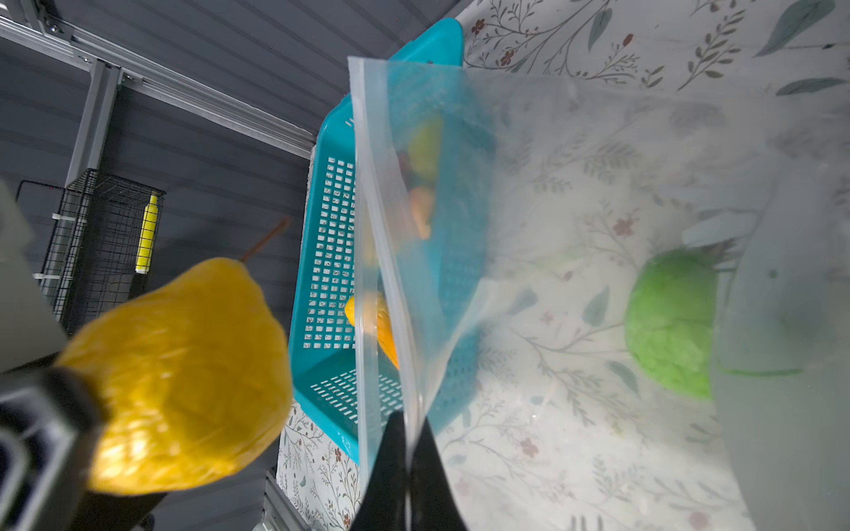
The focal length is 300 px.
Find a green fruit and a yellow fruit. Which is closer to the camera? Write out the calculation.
Green fruit: at (671, 301), depth: about 18.8 cm
Yellow fruit: at (181, 360), depth: about 7.5 cm
Depths: 7.5 < 18.8
Closer to the camera: yellow fruit
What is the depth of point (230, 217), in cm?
66.1
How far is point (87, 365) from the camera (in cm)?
7.0
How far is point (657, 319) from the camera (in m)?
0.191
